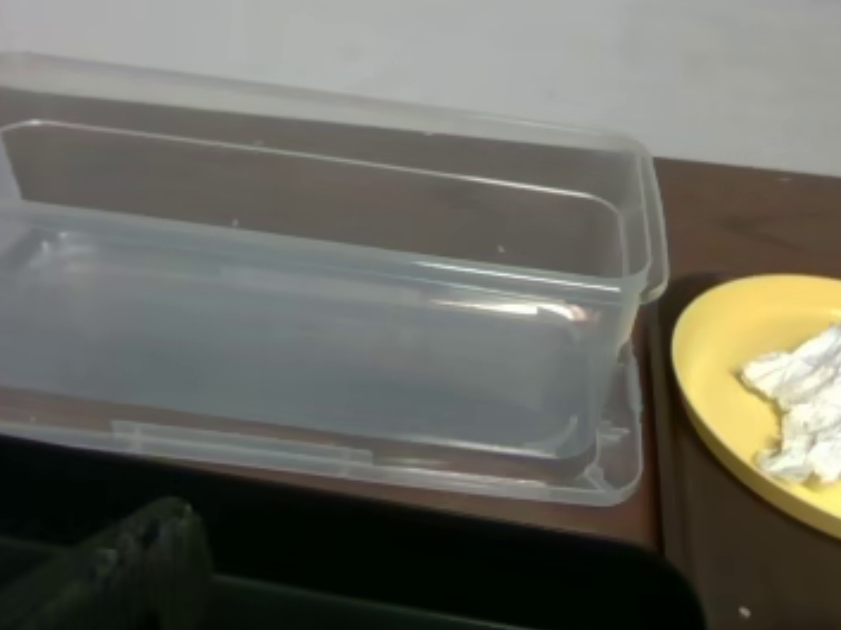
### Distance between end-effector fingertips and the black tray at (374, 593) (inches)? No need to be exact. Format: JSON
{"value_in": 7}

